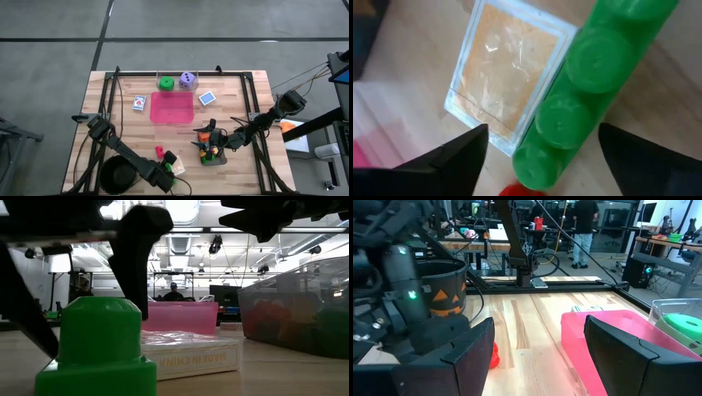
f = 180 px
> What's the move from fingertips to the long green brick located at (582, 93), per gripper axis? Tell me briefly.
13 mm right, 32 mm up and 23 mm back.
